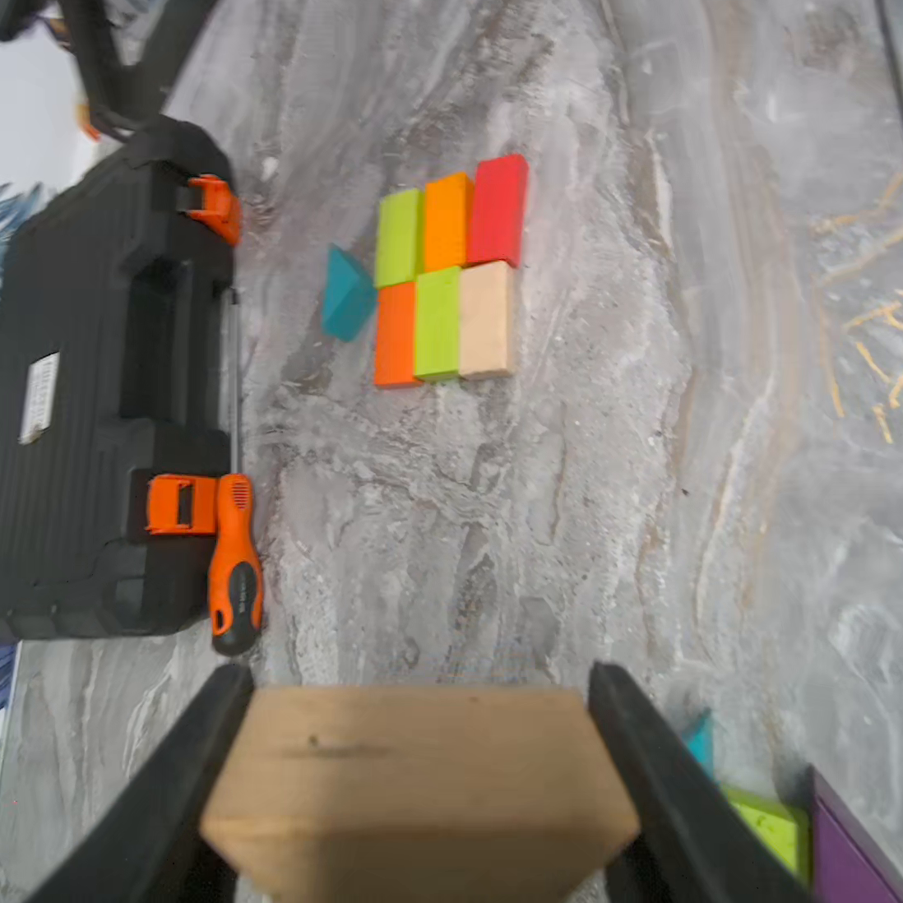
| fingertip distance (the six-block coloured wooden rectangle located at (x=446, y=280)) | 10 in |
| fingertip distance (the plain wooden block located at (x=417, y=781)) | 1 in |
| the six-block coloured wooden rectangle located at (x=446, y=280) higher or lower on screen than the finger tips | higher |
